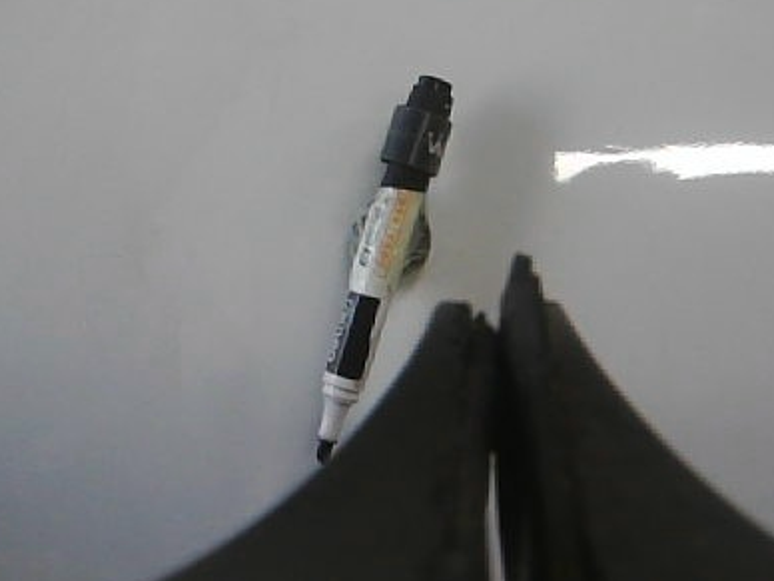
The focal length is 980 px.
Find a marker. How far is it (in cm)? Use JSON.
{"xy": [417, 132], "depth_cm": 34.3}
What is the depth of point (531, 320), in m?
0.11
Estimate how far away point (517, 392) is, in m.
0.10
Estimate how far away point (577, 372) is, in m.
0.10
